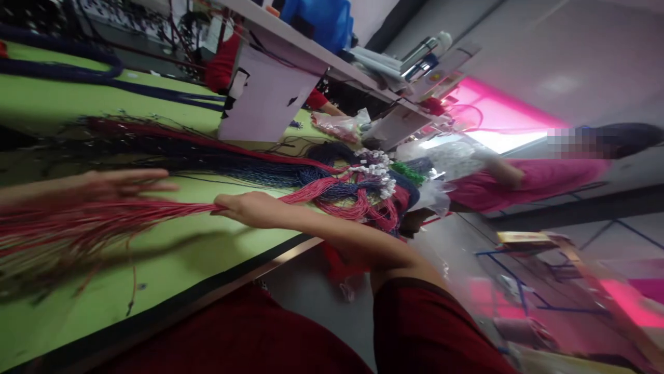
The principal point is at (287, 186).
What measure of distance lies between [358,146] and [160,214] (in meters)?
1.140

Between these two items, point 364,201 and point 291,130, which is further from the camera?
point 291,130

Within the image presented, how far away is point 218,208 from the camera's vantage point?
0.240 metres

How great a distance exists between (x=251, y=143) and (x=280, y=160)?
0.142m

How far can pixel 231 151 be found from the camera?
0.474 m

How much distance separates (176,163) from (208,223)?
8.08 inches

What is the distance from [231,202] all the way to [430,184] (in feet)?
4.586

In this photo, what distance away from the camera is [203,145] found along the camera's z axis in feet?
1.457

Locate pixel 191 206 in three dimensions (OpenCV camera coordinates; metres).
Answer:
(-0.132, 0.037, 0.226)

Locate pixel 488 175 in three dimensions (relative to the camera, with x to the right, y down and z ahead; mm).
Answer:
(1406, -94, 1149)

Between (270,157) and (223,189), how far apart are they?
0.685 ft

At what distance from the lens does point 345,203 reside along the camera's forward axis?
1.797 feet

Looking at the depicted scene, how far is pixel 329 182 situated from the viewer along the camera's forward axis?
486mm

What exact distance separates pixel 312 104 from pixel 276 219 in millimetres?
1223

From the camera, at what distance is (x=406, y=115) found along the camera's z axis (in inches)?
37.85

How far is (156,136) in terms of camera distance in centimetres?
39.9

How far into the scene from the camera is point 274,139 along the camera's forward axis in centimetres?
60.8

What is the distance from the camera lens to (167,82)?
589 millimetres

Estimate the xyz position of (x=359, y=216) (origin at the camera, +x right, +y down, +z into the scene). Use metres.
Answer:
(0.231, 0.128, 0.522)
